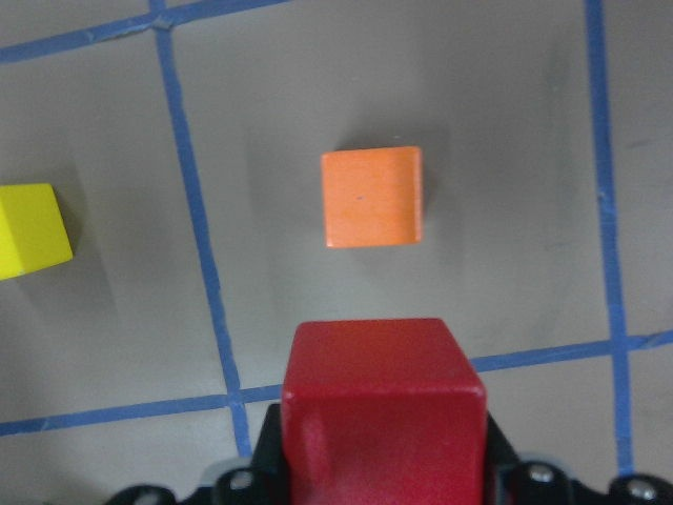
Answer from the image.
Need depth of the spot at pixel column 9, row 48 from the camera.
That's 29.4 cm.
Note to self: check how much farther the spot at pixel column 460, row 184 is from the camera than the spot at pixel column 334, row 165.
That's about 4.5 cm.
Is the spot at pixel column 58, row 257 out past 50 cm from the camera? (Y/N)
N
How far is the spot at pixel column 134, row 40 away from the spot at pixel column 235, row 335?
18.9 cm or so.
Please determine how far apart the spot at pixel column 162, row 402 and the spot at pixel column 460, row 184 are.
I get 24.0 cm.
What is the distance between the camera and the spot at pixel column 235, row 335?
Looks like 31.7 cm.
